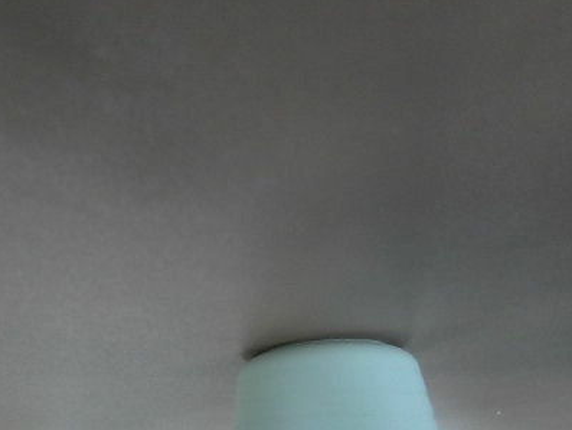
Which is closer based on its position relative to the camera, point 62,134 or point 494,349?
point 62,134

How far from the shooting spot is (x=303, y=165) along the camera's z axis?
103 millimetres

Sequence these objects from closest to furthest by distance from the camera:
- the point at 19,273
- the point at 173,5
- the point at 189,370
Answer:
the point at 173,5 → the point at 19,273 → the point at 189,370

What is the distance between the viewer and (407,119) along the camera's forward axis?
0.094 meters

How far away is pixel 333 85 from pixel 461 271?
0.266ft

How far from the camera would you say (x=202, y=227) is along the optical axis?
0.395ft

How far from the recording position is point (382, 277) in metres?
0.154

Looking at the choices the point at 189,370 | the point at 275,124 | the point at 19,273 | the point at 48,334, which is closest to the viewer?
the point at 275,124

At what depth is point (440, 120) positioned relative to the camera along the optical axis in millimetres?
95

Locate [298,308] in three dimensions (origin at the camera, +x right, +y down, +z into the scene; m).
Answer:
(0.003, 0.024, 0.170)

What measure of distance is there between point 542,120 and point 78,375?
0.592 feet

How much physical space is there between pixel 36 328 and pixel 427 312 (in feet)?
0.341

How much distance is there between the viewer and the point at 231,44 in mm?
77

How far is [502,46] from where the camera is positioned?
0.269 ft

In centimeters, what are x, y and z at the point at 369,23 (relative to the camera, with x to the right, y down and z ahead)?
(0.9, -2.1, 7.6)

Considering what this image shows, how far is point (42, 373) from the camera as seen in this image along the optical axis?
217 millimetres

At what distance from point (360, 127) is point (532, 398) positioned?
0.948ft

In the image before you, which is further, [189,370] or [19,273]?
[189,370]

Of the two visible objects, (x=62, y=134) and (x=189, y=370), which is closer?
(x=62, y=134)

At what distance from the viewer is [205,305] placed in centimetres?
16.2

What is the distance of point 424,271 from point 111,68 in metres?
0.094

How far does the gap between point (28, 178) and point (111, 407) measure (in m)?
0.212

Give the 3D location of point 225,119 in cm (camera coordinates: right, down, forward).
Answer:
(-0.8, -1.3, 9.0)
